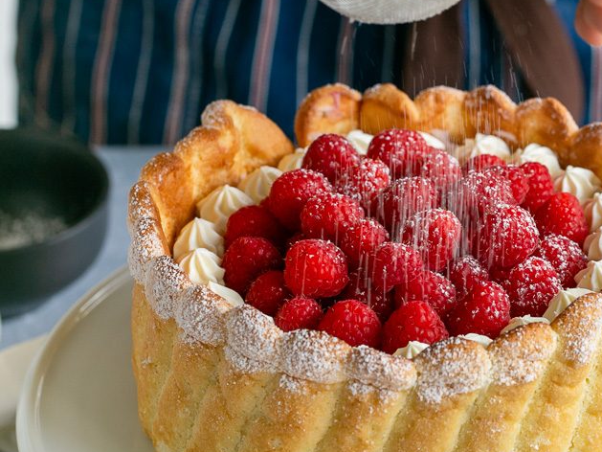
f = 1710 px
Prompt: Tell me if the fresh raspberry at pixel <315, 268> is beyond 110 cm from the camera. Return a boolean.
Response: False

Prompt: I need to know which of the surface at <527, 339> and the surface at <239, 88> is farther from the camera.
Response: The surface at <239, 88>.

Prompt: is the charlotte cake closer than 30 cm to the camera
Return a boolean.
Response: False

Prompt: From where this photo was taken, how far away is the raspberry pile?
Response: 61.1 cm.

Prompt: How far from the camera would you say the surface at <51, 442> is?
Response: 59.8 cm.

Prompt: Say the depth of the surface at <233, 416>.
Response: 56.8 cm.

